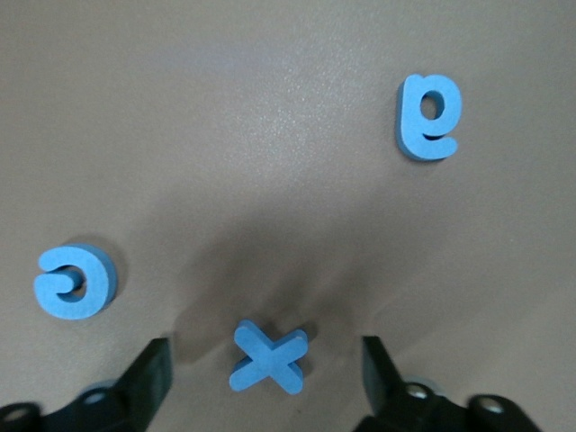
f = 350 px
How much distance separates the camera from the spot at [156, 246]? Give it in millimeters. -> 151
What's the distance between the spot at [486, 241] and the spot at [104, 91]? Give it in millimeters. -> 176
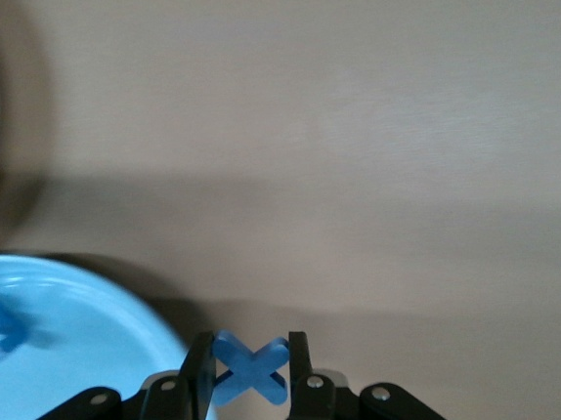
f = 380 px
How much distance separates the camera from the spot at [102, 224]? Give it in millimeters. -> 209
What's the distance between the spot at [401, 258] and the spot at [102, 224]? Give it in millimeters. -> 170
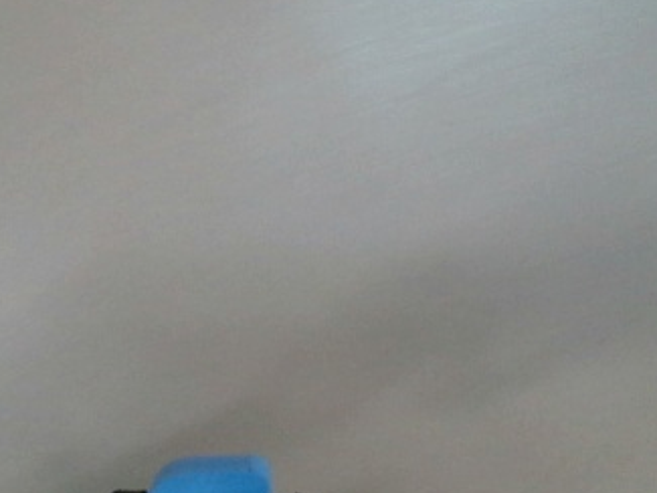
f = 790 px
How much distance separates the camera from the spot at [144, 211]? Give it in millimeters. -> 237
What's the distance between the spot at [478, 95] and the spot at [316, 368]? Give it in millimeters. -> 95
